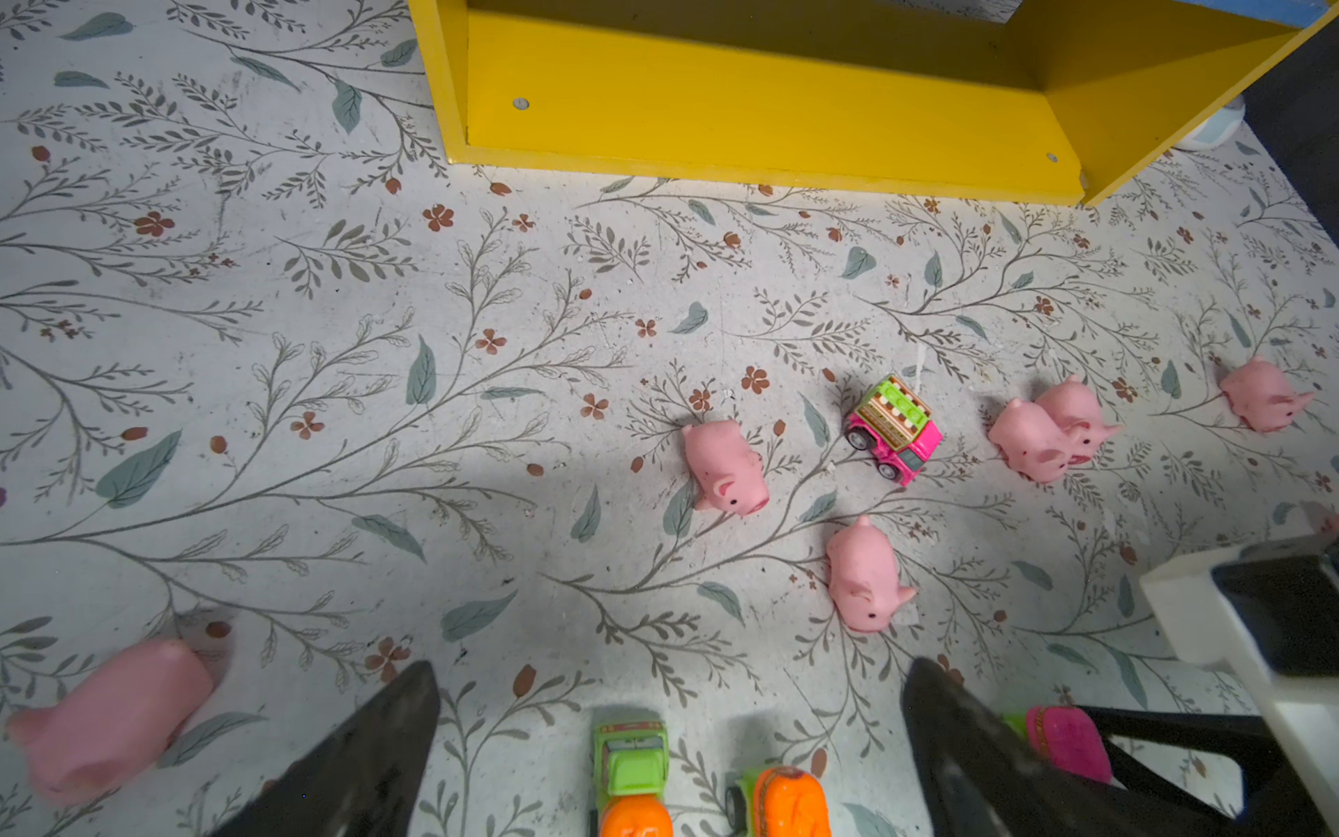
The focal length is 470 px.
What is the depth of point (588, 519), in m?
0.223
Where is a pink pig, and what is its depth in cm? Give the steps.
Location: (722, 460)
Edges: (694, 475), (762, 461)
Size in the image = √((762 - 694)² + (475 - 461)²) = 69 px
Real size ≈ 3.2 cm
Depth = focal length · real size / size in the image = 470 · 3.2 / 69 = 21.8 cm
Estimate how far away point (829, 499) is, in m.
0.254
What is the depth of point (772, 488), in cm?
24.9
